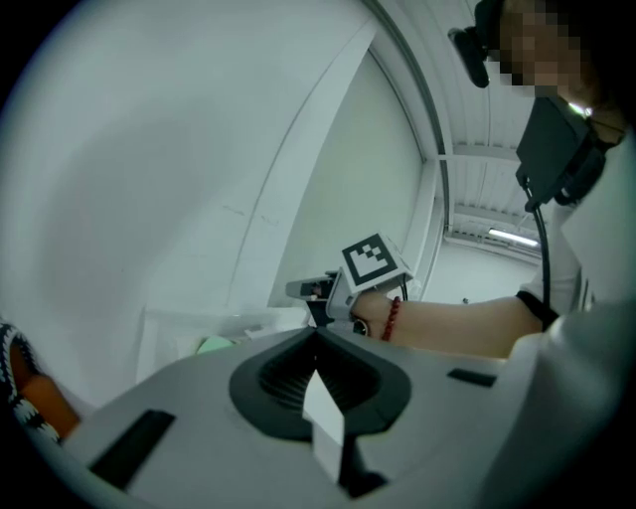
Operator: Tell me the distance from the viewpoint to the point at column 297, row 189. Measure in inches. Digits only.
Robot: 12.6
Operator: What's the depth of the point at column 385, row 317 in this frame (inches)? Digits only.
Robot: 6.4
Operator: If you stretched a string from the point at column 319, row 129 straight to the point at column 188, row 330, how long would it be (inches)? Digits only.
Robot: 19.9
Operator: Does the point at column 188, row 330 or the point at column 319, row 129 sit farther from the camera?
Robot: point at column 319, row 129
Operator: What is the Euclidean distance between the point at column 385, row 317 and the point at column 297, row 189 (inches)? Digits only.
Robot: 11.8
